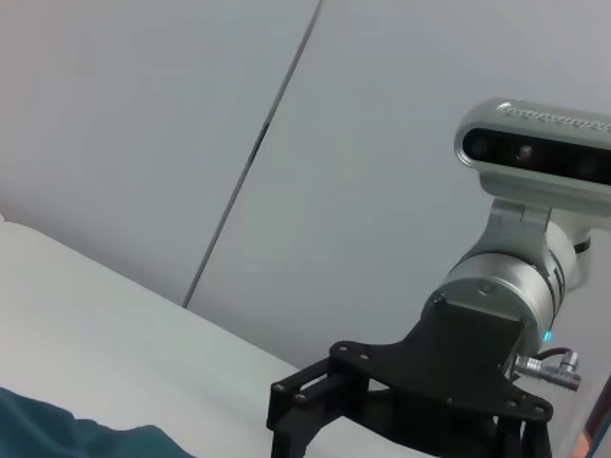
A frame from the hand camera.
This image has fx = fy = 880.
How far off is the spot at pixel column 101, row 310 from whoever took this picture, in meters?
0.746 m
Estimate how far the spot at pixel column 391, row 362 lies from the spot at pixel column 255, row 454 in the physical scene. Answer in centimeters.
24.0 cm
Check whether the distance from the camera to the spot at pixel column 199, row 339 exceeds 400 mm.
yes
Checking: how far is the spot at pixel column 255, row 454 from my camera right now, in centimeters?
60.8 cm
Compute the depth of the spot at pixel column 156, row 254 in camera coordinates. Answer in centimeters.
90.3 cm
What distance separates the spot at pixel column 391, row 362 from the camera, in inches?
15.8 in
